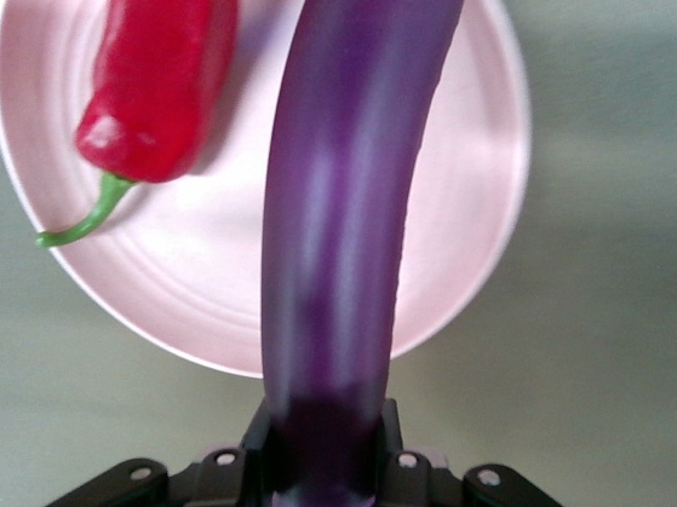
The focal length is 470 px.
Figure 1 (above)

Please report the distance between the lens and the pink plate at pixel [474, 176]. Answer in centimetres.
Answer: The depth is 18.4 cm.
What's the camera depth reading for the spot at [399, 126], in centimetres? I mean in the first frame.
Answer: Somewhere near 10.1 cm.
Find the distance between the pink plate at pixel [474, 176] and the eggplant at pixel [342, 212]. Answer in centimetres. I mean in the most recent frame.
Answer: It comes to 9.9 cm.
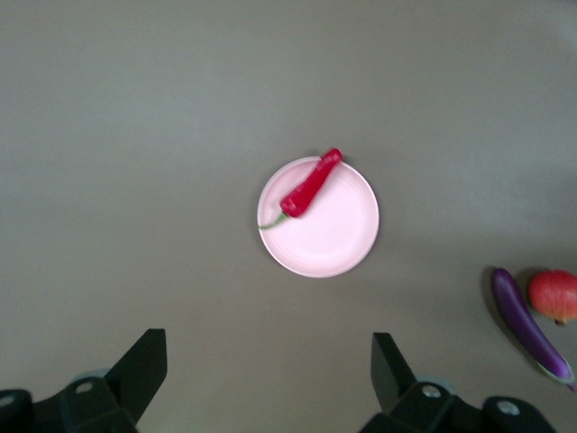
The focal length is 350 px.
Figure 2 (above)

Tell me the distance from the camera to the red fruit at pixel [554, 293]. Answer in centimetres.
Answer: About 53.4 cm.
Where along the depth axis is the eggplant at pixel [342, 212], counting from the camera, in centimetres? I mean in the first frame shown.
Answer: Roughly 10.3 cm from the viewpoint.
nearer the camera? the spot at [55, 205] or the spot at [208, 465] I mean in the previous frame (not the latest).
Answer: Pretty sure it's the spot at [208, 465].
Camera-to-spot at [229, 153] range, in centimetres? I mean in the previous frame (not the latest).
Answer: Roughly 19.7 cm.
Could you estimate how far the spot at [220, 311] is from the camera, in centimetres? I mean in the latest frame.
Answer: 63.4 cm from the camera.
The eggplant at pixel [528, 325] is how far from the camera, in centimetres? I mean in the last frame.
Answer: 56.2 cm from the camera.
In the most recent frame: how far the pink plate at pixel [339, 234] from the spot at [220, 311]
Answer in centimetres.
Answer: The distance is about 25.6 cm.
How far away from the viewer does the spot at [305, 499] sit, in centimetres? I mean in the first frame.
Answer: Looks like 12.4 cm.
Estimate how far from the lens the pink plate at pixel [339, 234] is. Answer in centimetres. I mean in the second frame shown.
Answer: About 59.6 cm from the camera.
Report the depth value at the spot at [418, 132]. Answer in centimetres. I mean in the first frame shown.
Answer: 10.6 cm or so.
